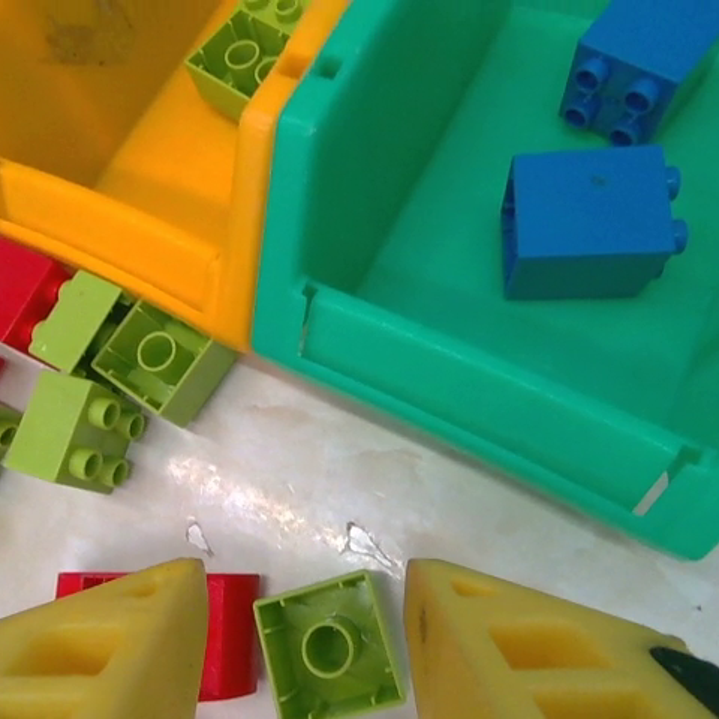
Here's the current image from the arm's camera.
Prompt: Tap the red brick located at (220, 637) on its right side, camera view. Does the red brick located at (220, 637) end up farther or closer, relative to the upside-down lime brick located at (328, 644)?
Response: farther

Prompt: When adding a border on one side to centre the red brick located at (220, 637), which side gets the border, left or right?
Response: left

